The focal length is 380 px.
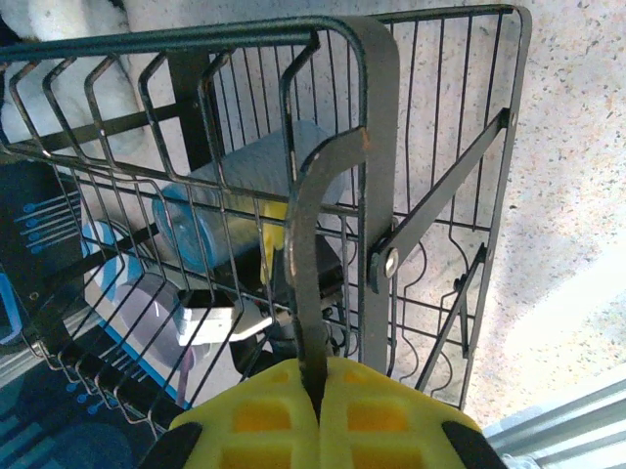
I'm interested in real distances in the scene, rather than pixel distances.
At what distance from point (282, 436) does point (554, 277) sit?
32.1 cm

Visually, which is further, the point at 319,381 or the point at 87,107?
the point at 87,107

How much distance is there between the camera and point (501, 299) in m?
0.346

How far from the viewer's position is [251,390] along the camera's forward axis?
7.4 centimetres

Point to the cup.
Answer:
(225, 220)

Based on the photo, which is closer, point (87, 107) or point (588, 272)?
point (588, 272)

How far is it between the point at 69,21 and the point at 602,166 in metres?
0.494

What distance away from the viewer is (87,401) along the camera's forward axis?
34.19 inches

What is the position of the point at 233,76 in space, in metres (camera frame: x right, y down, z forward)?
(-0.083, -0.165, 0.389)

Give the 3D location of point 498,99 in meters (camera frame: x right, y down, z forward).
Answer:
(0.134, -0.101, 0.276)

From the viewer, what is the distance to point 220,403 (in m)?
0.069

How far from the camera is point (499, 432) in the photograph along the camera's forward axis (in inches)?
16.30

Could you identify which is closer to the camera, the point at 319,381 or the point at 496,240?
the point at 319,381

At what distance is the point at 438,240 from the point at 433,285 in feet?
0.167

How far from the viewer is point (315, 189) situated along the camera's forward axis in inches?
2.90

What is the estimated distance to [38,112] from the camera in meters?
0.417

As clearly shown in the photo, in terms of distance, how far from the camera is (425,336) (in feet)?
1.350

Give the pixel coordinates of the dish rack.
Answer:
(376, 117)

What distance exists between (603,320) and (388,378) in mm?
317
